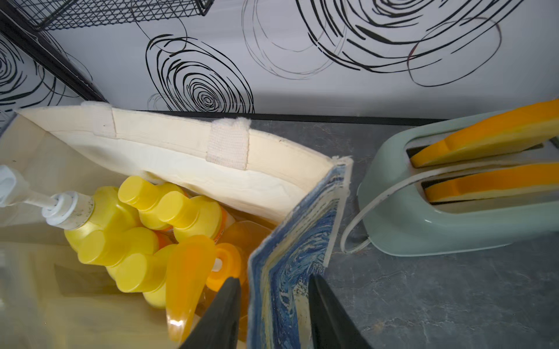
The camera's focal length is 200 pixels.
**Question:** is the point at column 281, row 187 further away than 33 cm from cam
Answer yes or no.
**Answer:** No.

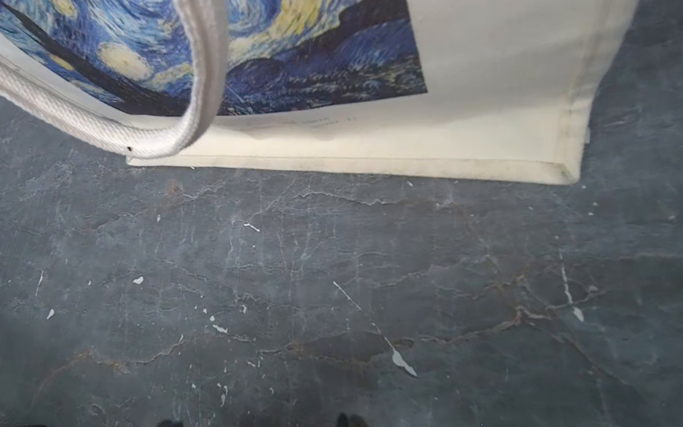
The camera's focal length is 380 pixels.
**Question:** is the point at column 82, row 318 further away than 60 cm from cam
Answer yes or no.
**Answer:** No.

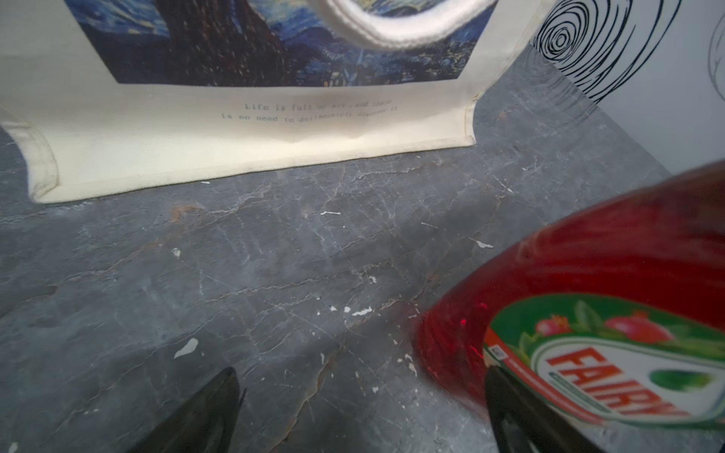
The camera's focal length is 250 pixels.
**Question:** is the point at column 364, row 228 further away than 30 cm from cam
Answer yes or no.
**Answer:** No.

